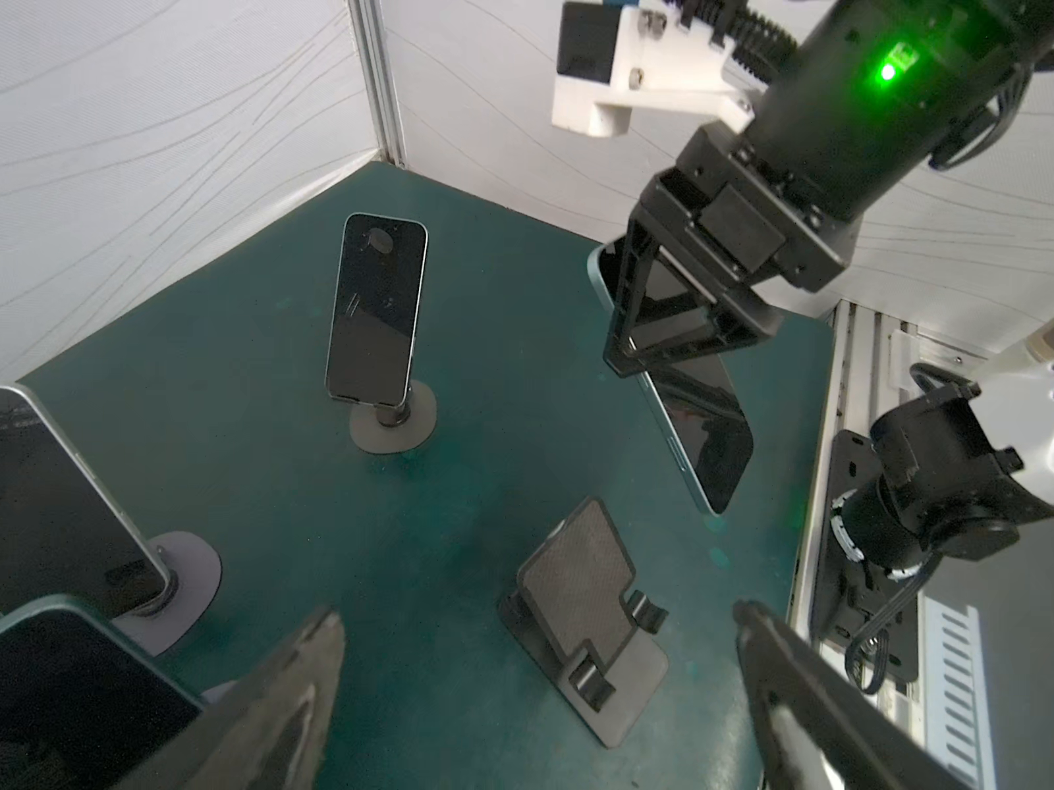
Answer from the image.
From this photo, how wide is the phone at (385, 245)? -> About 6.9 cm.
